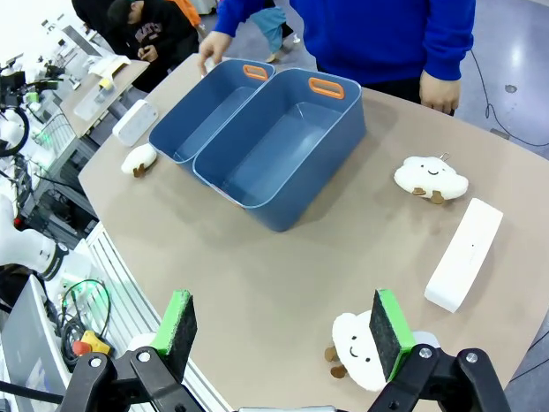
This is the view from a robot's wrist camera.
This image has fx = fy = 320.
Find the real distance, not the image one, between the spot at (x=33, y=19) and the spot at (x=320, y=334).
A) 3541.8 centimeters B) 1746.1 centimeters C) 860.8 centimeters D) 424.4 centimeters
-> D
Looking from the camera, how much further away is the spot at (x=436, y=191) than the spot at (x=399, y=362)?
A) 54.2 centimeters B) 31.1 centimeters
-> B
Distance of the spot at (x=222, y=275) from the lens?
A) 7.2 centimeters B) 52.1 centimeters C) 13.9 centimeters D) 27.0 centimeters
-> B
Could you tell me how far apart the spot at (x=222, y=275) and the spot at (x=436, y=191) really are?
A) 35.8 centimeters B) 14.0 centimeters C) 22.4 centimeters
-> A
